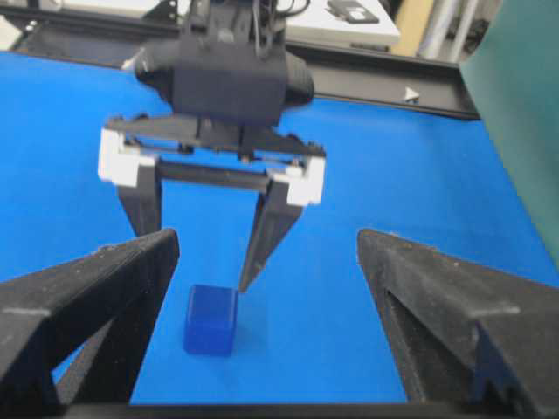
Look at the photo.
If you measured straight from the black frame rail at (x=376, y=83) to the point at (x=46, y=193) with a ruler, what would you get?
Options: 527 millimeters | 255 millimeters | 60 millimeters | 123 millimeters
527 millimeters
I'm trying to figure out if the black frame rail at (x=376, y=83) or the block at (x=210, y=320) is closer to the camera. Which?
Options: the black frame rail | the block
the block
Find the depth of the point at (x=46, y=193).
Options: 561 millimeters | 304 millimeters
561 millimeters
